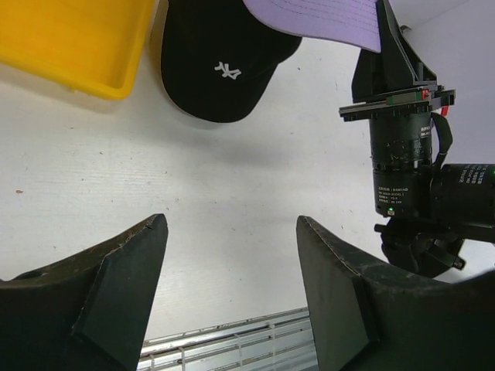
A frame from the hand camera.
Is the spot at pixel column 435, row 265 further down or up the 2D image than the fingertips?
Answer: down
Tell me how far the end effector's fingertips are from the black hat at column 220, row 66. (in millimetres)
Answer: 285
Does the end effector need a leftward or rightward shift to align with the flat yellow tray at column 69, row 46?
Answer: left
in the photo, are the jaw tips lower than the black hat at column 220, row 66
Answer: yes
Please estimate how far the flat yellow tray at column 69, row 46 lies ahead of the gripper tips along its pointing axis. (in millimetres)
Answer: 322
